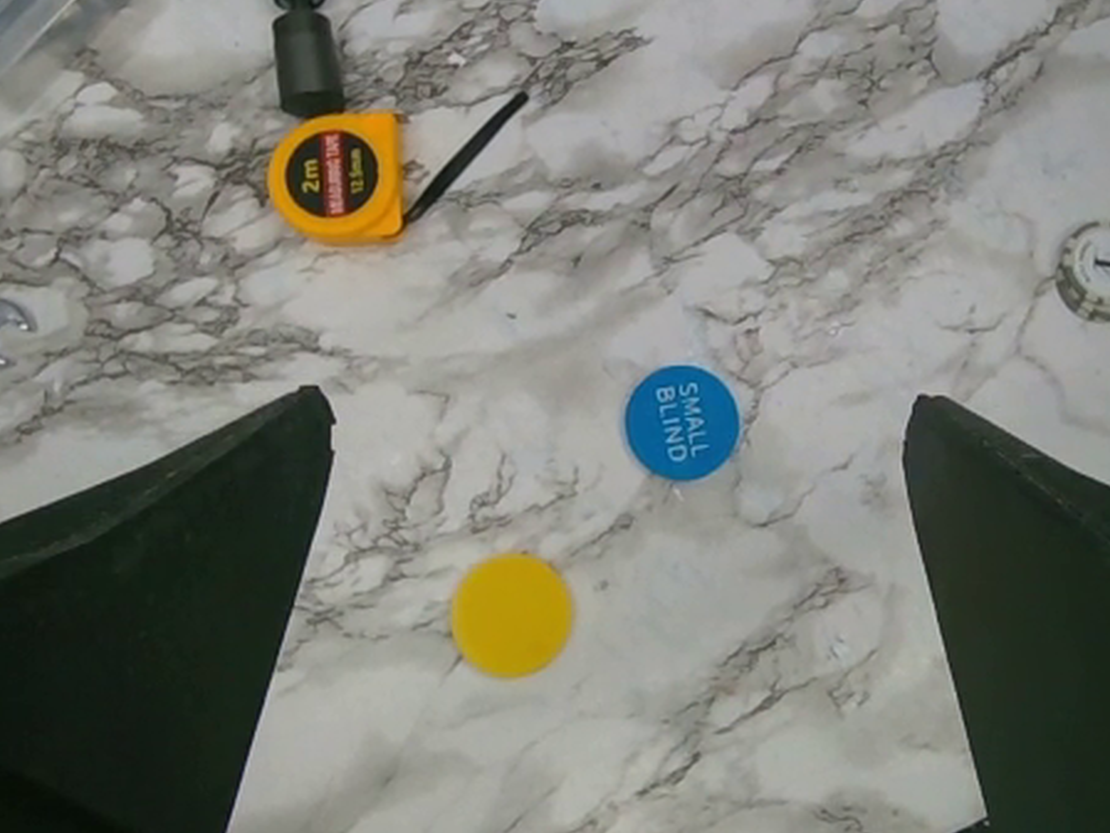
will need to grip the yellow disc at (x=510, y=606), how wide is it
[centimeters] 5.0 cm
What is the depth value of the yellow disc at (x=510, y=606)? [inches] 16.0 in
